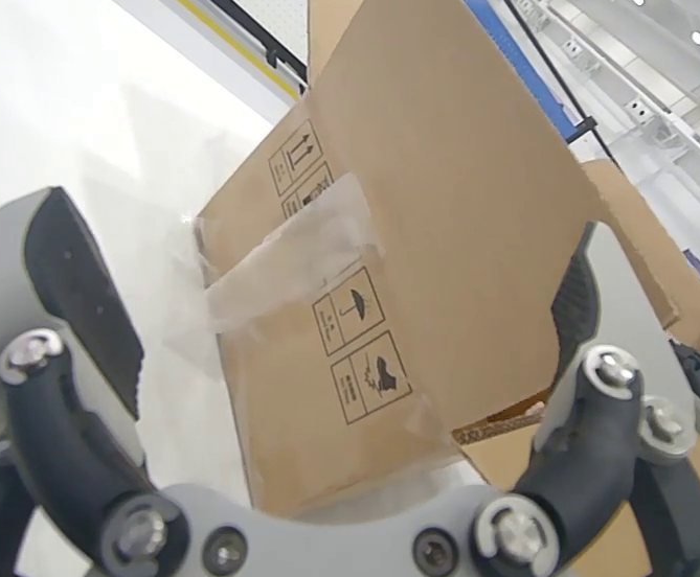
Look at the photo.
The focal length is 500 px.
Work out how far the spot at x=5, y=146 is from the camera's viewpoint. Answer: 0.30 m
Which one is more distant from the lens: the spot at x=592, y=147 or the spot at x=22, y=52? Answer: the spot at x=592, y=147
Is the spot at x=675, y=176 farther from the camera than the spot at x=506, y=363, or is it the other way around? Answer: the spot at x=675, y=176
Give the depth of the spot at x=669, y=92 relative to the camera. Answer: 7.26 m
